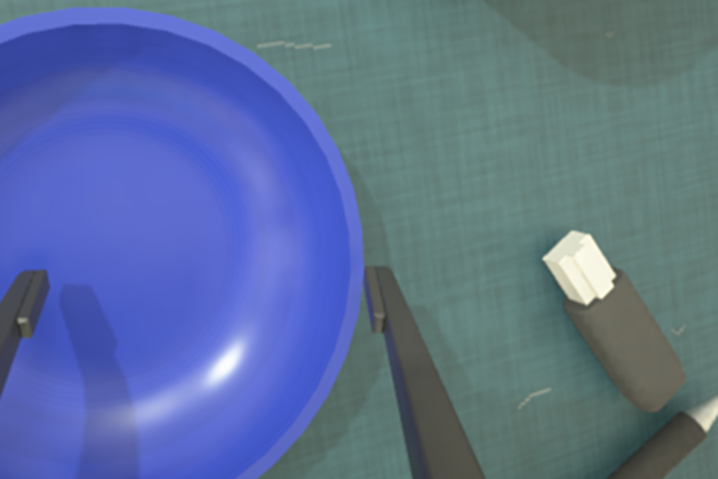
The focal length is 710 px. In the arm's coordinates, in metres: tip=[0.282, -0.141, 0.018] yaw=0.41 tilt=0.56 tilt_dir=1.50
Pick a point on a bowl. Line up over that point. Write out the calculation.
Bowl: pixel (134, 239)
Spot straight below the gripper: (189, 256)
Error right in the image ≈ -0.012 m
Error up in the image ≈ 0.004 m
Image right, in the arm's axes = (cos(yaw), sin(yaw)) = (cos(0.41), sin(0.41)) = (0.917, 0.399)
Image up, in the arm's axes = (-sin(yaw), cos(yaw)) = (-0.399, 0.917)
Move = error right × image right + error up × image up = -0.012 × (0.917, 0.399) + 0.004 × (-0.399, 0.917) = (-0.013, -0.001) m
New position = tip + move = (0.282, -0.141) + (-0.013, -0.001) = (0.269, -0.142) m
Distance to move = √((-0.013)² + (-0.001)²) = 0.013 m
Lined up already (within 0.02 m)? 0.013 < 0.02, so yes
